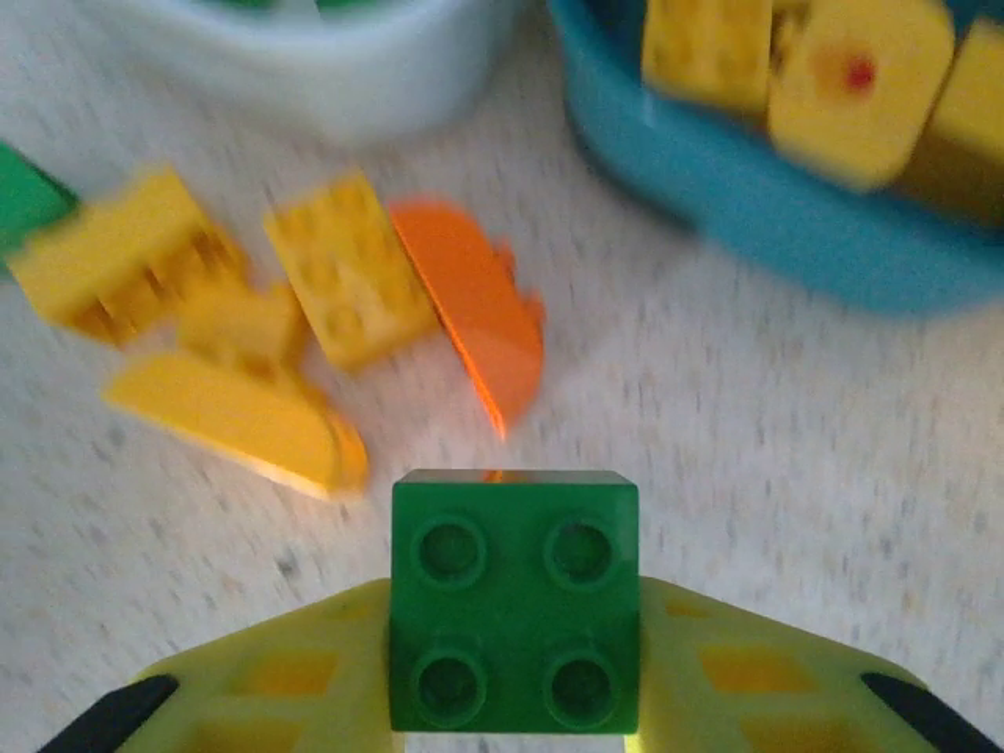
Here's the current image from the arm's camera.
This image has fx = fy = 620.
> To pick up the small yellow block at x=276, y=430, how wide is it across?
0.020 m
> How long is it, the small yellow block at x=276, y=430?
0.063 m
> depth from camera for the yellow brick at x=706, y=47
0.151 m
